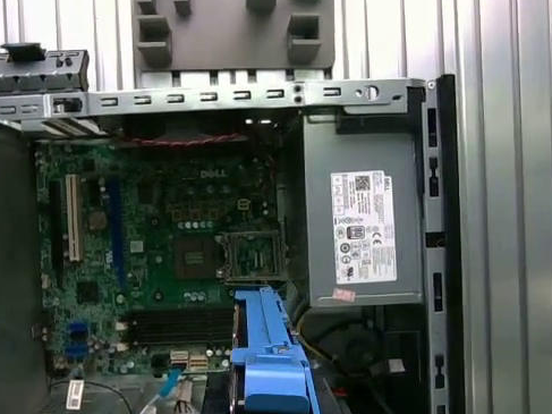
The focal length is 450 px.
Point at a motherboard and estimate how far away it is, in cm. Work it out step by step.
Pixel: (154, 231)
Opposite edges: (41, 258), (283, 258)
Apparent size = 283 - 41 = 242 px
True size ≈ 24.5 cm
Depth = focal length · true size / apparent size = 450 · 24.5 / 242 = 45.6 cm
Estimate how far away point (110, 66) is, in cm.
47.1
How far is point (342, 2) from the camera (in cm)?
47.0
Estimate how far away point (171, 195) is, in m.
0.453
